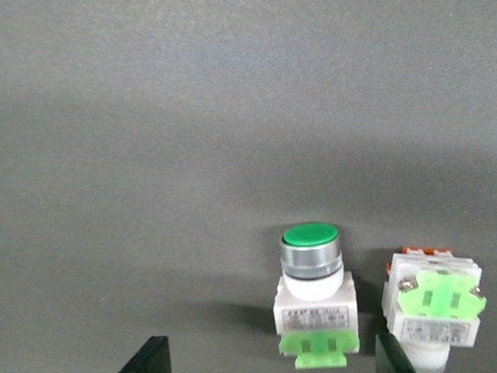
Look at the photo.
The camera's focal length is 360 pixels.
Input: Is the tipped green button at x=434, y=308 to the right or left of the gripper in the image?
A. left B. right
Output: B
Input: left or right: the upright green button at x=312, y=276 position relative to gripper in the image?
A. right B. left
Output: A
